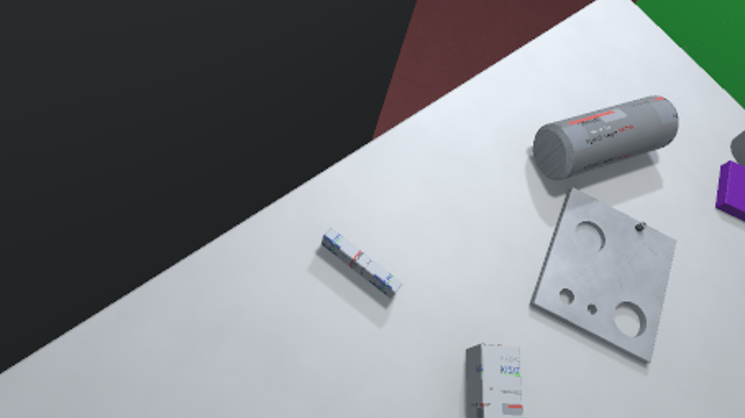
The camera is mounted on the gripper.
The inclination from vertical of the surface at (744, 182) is 90°.
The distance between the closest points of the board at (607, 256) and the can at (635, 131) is 1.0 centimetres.
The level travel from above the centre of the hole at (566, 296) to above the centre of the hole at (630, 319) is 6.1 centimetres.
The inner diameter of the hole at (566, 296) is 1.4 centimetres.
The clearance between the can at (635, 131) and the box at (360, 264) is 18.2 centimetres.
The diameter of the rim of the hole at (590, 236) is 3.1 centimetres.
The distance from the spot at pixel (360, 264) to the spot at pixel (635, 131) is 28.3 centimetres.
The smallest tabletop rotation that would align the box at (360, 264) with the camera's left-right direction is 37°.
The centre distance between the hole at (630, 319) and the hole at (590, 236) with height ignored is 8.0 centimetres.
